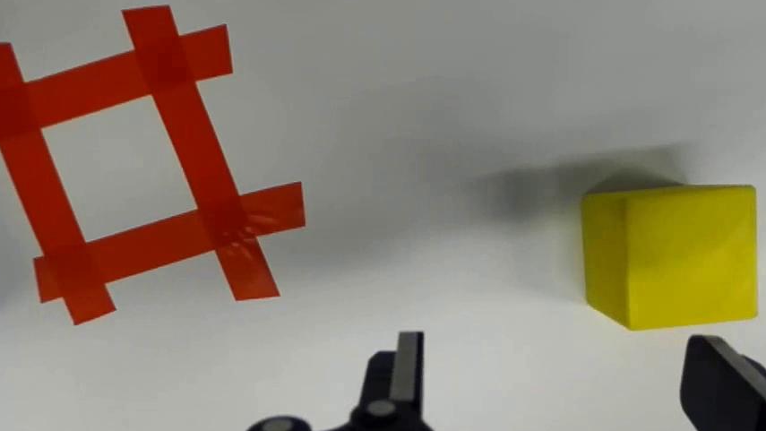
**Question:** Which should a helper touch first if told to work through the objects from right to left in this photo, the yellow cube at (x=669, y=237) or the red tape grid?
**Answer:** The yellow cube.

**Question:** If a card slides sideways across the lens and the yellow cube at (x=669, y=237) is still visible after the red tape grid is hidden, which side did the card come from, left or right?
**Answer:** Left.

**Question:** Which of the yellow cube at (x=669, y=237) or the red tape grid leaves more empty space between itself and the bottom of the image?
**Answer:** The red tape grid.

